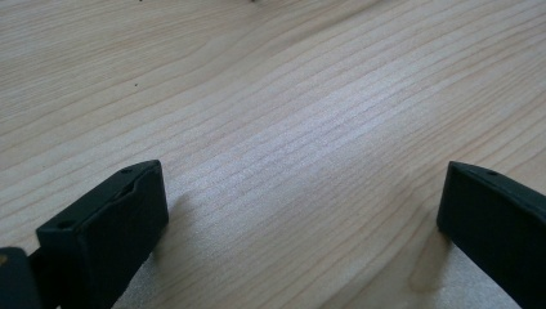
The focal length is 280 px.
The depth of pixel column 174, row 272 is 9.0 centimetres.
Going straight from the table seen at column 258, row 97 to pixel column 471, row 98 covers 9.3 centimetres.
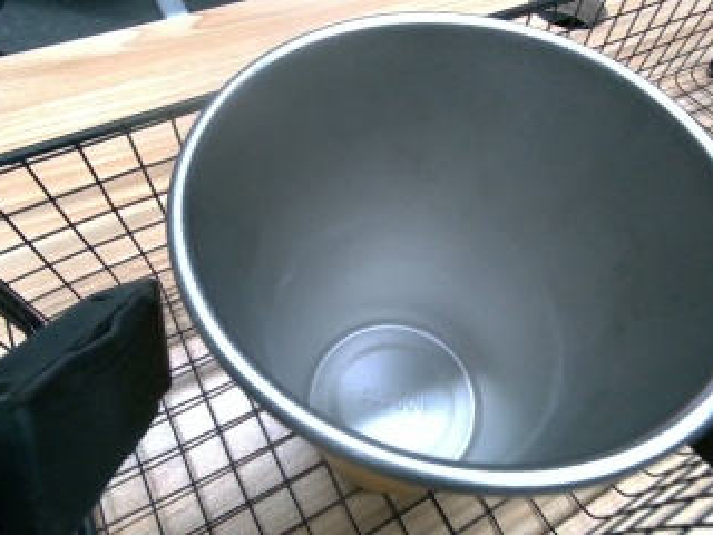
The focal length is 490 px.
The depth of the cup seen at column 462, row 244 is 13.3 centimetres.
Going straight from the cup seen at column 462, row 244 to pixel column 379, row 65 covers 5.5 centimetres.
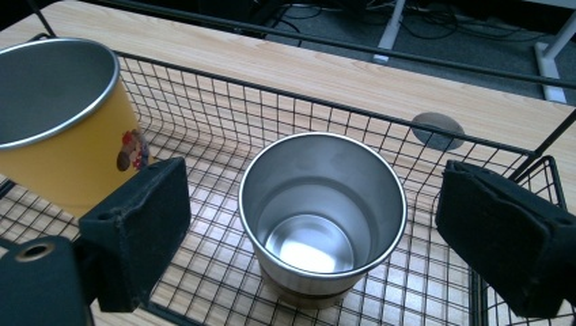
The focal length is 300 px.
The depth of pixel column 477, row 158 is 26.2 centimetres.
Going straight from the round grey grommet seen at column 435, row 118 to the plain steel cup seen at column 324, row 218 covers 16.9 centimetres.
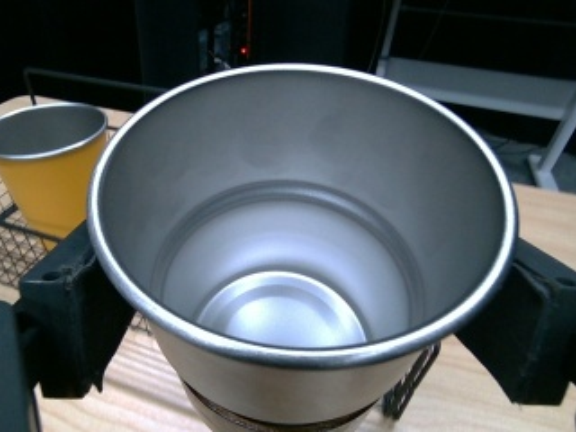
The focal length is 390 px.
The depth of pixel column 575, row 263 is 35.5 centimetres.
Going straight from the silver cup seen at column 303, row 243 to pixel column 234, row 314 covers 3.0 centimetres.
